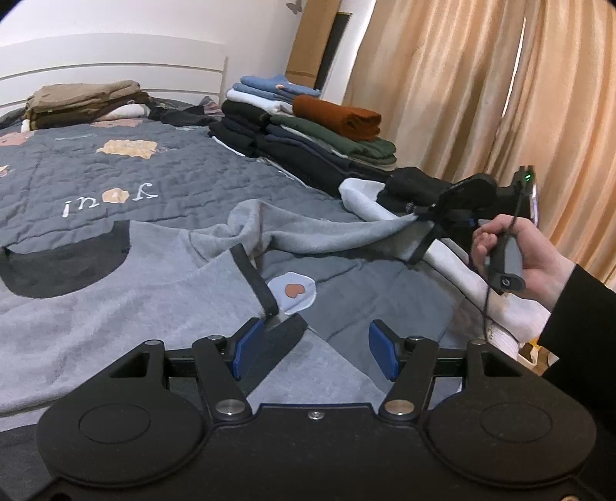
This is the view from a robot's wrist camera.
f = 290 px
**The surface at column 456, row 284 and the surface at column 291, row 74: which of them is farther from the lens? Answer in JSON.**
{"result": "surface at column 291, row 74"}

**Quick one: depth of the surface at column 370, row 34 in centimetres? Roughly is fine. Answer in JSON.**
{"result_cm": 147}

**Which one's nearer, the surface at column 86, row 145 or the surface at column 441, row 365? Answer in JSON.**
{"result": "surface at column 441, row 365"}

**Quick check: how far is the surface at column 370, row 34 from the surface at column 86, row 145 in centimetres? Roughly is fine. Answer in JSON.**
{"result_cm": 175}

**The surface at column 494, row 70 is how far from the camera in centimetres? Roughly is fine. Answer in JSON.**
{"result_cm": 99}

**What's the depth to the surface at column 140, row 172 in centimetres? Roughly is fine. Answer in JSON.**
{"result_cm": 57}

